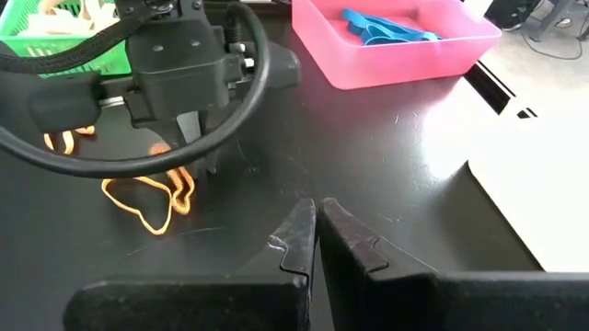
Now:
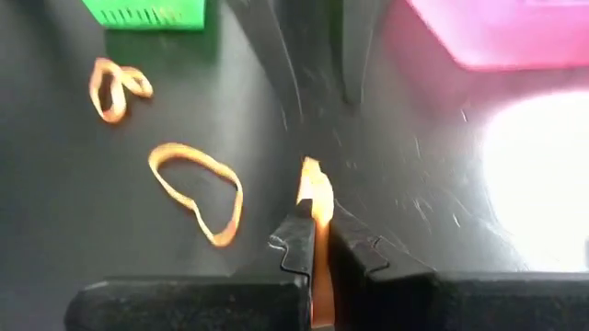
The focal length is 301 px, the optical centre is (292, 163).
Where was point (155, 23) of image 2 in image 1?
[91, 71]
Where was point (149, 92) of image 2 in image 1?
[91, 130]
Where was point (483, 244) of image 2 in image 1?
hidden
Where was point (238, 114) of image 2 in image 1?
hidden
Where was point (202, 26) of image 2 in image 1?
[129, 71]
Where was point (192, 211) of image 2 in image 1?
[136, 215]
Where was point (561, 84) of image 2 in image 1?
[407, 98]
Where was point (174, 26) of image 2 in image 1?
[106, 73]
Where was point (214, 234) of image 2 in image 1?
[154, 229]
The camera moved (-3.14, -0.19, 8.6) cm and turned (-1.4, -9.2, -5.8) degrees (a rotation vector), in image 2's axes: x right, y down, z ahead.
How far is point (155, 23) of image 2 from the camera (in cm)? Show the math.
Same point in image 1: (91, 71)
Lens distortion: small
With the camera's turn undone = (91, 71) rotated by (1.4, 9.2, 5.8) degrees = (163, 55)
Disparity in y = 55 - 23 = 32 px
Pixels from centre = 55 - 163 = -108 px
Depth = (focal length * move down - pixels from centre * move ahead) / disparity = (301 * (-0.19) - (-108) * 8.6) / 32 = (-57.19 - (-928.8)) / 32 = 871.61 / 32 = 27.2 cm
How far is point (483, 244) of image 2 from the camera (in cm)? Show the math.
Same point in image 1: hidden, so can't triangulate
Depth by eye ~ 17.6 cm
